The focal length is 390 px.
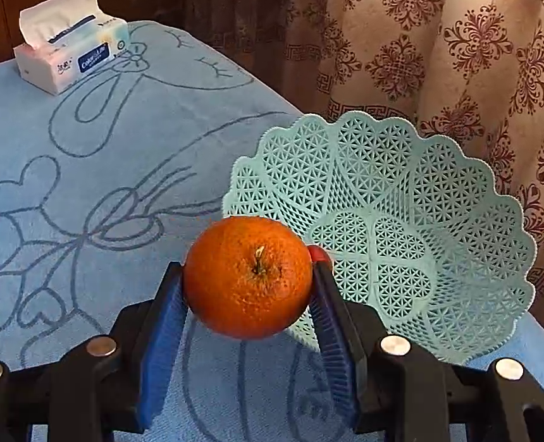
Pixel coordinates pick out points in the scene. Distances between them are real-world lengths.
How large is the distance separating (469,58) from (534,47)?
105 millimetres

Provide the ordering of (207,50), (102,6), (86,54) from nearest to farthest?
(86,54) < (207,50) < (102,6)

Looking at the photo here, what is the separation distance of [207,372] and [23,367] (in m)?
0.116

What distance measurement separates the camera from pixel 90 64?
0.397 metres

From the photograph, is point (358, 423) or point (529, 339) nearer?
point (358, 423)

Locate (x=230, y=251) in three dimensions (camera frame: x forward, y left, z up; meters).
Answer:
(0.104, 0.011, -0.008)

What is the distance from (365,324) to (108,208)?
0.248 metres

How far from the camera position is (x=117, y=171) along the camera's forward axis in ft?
1.017

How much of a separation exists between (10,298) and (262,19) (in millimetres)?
927

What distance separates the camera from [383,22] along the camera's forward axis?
2.094 feet

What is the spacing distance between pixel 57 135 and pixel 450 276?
36.6 cm

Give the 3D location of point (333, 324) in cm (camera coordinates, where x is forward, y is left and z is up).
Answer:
(9.0, -1.5, -2.5)

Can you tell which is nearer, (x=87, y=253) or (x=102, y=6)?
(x=87, y=253)

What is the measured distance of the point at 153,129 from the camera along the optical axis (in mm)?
348

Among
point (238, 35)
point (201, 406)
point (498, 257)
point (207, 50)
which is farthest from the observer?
point (238, 35)

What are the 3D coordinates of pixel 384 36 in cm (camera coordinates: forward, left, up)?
(66.0, -22.0, 34.5)

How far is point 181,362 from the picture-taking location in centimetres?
21.7

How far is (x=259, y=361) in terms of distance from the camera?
0.222 meters

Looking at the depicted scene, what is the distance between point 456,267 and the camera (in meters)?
0.269

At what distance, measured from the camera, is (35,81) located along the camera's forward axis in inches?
14.96

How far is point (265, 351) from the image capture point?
227mm

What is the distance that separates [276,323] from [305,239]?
18.1cm
